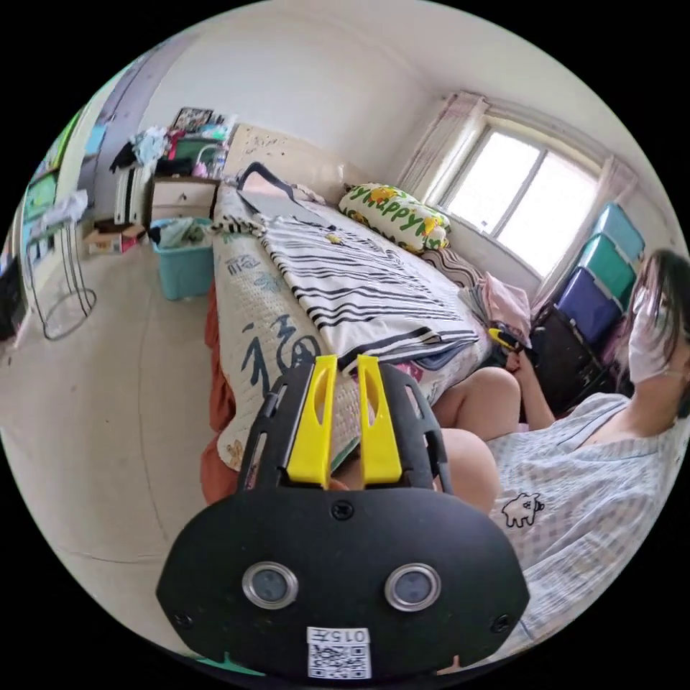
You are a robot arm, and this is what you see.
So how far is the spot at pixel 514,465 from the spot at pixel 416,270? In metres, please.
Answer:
approx 1.000 m
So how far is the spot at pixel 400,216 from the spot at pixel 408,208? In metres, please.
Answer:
approx 0.126 m
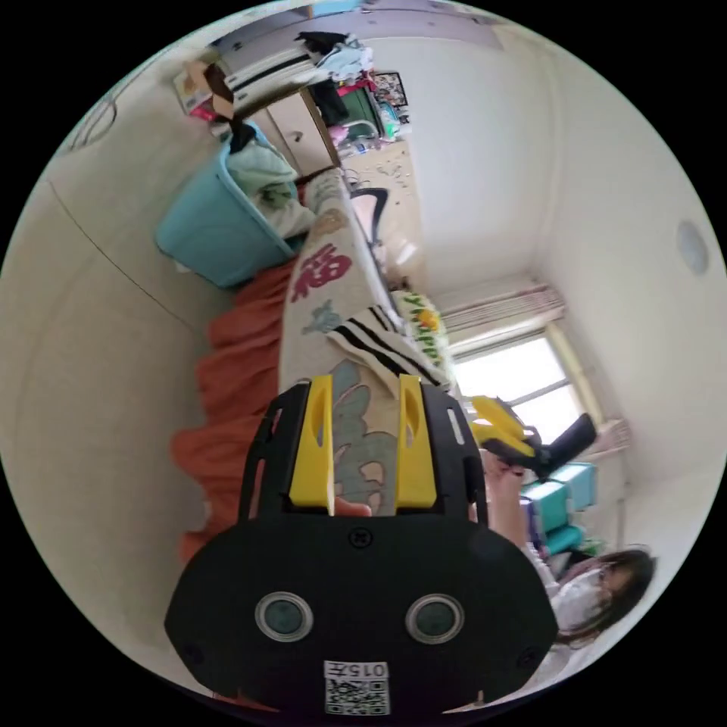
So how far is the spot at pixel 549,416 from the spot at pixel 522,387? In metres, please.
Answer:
approx 0.527 m
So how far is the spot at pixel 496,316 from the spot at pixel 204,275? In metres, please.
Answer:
approx 2.831 m
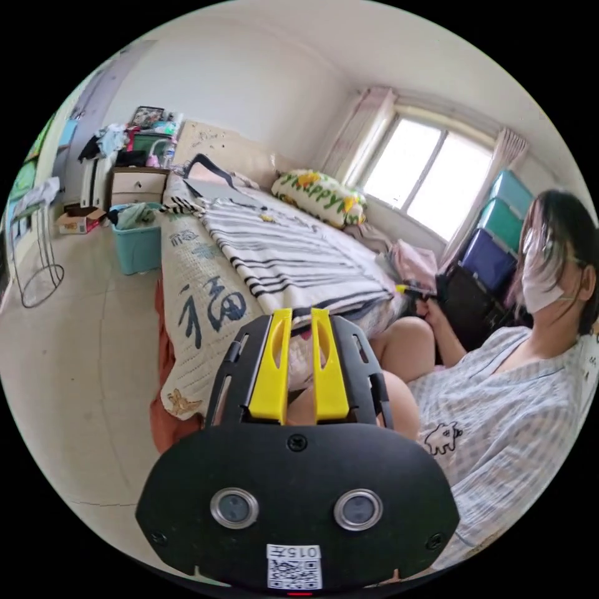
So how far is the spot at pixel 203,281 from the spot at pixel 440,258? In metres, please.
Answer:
approx 2.021 m
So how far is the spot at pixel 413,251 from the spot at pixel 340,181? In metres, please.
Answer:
approx 1.625 m
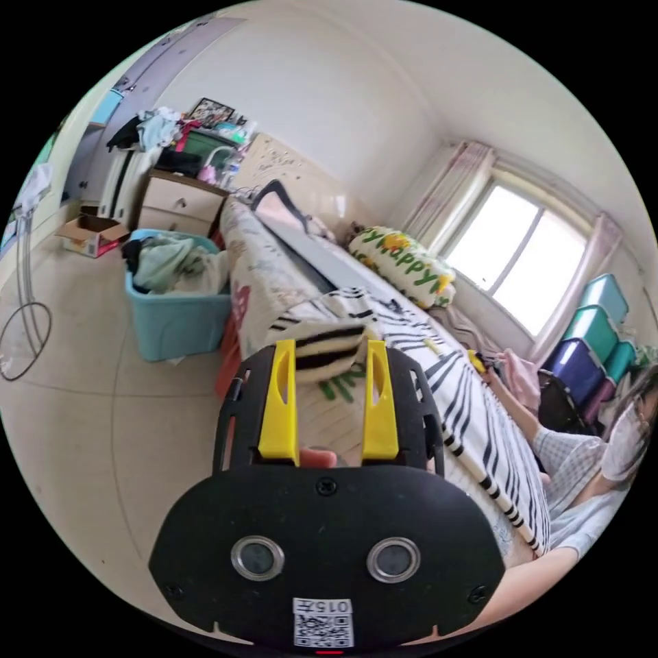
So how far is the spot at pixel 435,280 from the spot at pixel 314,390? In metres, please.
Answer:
approx 1.634 m
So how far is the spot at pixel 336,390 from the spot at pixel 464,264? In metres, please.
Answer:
approx 2.555 m
